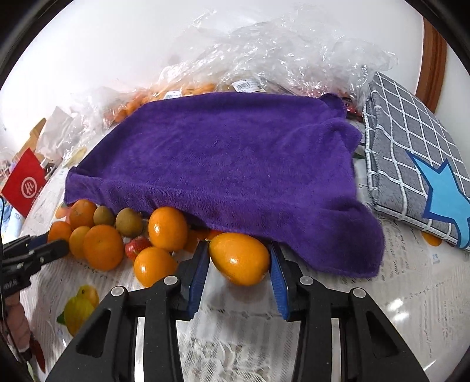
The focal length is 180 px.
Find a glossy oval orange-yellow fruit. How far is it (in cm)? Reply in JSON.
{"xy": [239, 258], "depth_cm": 9.4}
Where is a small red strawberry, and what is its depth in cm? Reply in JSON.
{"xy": [137, 247], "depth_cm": 12.1}
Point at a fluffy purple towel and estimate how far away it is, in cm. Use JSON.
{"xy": [223, 159], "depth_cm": 19.5}
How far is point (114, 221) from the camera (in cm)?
15.6
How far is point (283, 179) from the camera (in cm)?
16.6
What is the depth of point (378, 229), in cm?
10.0
